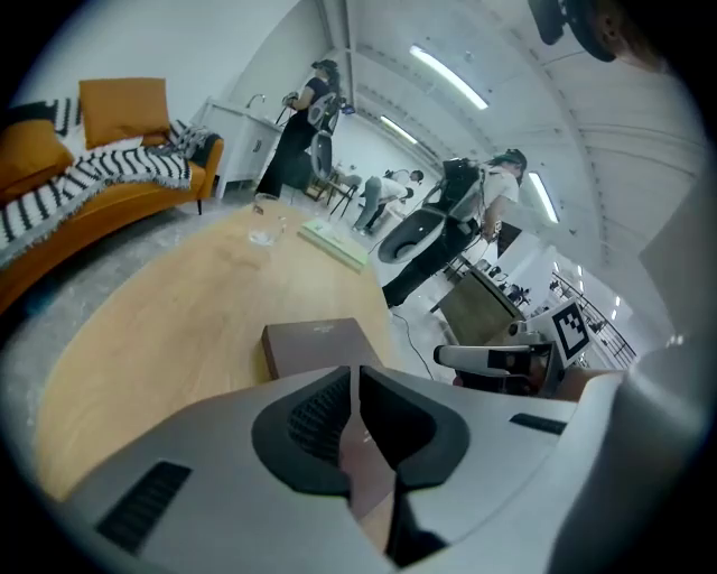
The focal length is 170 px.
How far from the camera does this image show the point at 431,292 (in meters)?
2.65

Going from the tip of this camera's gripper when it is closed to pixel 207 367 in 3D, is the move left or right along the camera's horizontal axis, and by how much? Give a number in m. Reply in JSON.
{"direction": "left", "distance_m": 0.173}

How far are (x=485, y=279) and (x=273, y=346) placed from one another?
6.275 feet

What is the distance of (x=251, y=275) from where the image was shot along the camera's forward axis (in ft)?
0.92

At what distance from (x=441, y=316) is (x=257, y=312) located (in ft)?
7.55

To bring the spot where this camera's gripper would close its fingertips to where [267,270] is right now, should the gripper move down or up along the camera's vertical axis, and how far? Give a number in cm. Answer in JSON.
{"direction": "up", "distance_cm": 7.9}

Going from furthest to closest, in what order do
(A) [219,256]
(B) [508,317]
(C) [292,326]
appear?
(B) [508,317]
(A) [219,256]
(C) [292,326]

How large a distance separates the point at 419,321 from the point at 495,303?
74.9 centimetres

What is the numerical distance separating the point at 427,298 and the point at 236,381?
7.900 feet

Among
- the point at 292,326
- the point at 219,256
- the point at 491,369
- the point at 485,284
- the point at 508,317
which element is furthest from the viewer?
the point at 485,284

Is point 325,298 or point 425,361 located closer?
point 325,298

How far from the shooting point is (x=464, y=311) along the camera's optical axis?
5.131ft

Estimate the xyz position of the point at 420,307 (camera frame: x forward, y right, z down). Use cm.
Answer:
(190.8, 75.5, 28.5)

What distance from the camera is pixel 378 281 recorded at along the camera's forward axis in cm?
57.2

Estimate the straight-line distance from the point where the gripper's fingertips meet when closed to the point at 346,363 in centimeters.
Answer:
13.1

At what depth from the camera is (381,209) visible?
9.550ft

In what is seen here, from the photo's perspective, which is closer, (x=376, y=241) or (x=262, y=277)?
(x=262, y=277)

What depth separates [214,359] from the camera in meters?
0.15

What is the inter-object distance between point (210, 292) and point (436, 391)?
0.29m

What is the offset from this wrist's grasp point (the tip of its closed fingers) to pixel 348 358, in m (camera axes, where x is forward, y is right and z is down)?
(0.124, -0.018, 0.055)

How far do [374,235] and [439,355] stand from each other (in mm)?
3080

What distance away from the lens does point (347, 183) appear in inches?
109.25

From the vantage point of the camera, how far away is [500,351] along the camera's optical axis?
0.13 m

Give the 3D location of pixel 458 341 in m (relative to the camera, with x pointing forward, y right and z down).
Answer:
(1.473, 1.006, 0.569)

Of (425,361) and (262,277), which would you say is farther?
(425,361)

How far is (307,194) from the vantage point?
2867 mm

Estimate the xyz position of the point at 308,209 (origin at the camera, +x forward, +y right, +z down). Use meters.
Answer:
(2.348, -0.701, -1.100)
